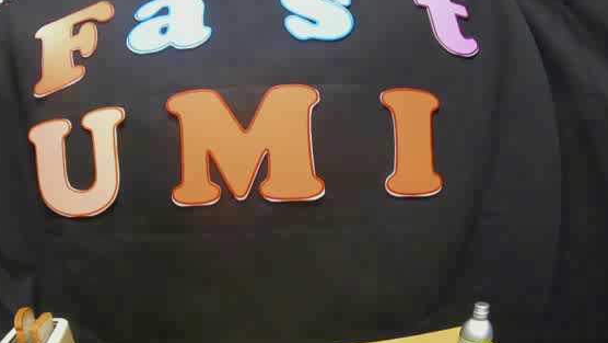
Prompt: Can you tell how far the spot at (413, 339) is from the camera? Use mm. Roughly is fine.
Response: 754 mm

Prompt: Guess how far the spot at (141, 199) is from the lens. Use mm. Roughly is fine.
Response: 774 mm

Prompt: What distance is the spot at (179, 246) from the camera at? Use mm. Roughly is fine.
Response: 774 mm

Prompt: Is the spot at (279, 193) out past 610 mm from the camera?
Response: yep

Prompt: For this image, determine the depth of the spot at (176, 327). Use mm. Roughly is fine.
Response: 757 mm

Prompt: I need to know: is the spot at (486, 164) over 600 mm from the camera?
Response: yep

